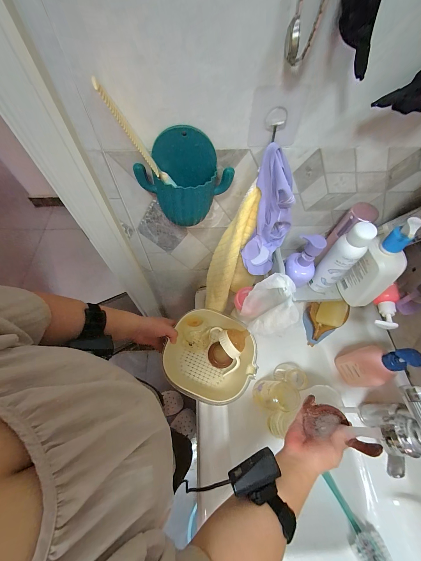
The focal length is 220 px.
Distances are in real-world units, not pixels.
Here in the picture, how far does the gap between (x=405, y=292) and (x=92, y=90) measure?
617 mm

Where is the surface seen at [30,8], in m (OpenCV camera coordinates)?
(-0.159, -0.237, 0.213)

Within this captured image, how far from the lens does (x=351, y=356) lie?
51.2 cm

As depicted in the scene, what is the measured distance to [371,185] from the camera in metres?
0.383

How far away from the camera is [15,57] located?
23.4 cm

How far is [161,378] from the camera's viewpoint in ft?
3.677

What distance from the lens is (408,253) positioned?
1.488 ft

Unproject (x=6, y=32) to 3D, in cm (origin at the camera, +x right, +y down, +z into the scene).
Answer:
(-18.7, -22.4, 21.8)

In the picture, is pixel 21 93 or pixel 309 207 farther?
pixel 309 207

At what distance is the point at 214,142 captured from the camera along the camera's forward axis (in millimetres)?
314

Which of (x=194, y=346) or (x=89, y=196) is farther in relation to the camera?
(x=194, y=346)

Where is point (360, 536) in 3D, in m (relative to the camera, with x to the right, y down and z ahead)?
(0.289, 0.497, 0.384)

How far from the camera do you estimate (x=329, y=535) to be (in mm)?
408

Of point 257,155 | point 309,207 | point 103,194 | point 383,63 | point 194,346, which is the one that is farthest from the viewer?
point 194,346

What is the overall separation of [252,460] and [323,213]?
43.6cm

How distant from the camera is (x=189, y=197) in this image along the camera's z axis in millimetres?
329

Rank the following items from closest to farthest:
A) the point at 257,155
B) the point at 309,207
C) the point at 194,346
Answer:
1. the point at 257,155
2. the point at 309,207
3. the point at 194,346

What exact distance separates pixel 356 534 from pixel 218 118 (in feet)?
2.501

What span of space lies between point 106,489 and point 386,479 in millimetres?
604

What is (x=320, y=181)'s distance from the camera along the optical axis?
37.3cm

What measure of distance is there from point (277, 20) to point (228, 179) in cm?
14.9

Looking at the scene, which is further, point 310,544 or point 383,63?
point 310,544

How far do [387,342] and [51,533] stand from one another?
67.2 cm
